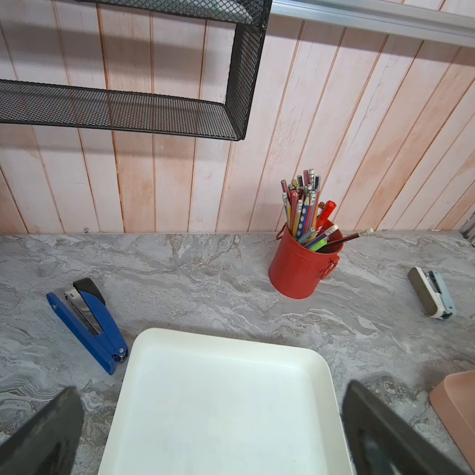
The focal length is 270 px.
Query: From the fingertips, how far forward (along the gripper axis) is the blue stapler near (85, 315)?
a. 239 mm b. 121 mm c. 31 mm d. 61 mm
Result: a
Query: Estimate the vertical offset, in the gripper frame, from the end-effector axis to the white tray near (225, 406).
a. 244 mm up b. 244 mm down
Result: b
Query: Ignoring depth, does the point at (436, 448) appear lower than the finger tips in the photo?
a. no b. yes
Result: b
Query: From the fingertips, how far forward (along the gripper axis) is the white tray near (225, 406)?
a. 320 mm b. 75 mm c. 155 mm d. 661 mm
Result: c
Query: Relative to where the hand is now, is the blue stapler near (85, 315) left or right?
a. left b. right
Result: a
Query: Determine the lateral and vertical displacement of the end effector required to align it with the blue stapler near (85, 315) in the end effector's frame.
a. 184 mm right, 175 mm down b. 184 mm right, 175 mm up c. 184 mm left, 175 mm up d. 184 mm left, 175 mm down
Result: d
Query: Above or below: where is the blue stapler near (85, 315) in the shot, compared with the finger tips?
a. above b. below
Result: a
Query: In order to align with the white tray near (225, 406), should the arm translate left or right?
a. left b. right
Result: b
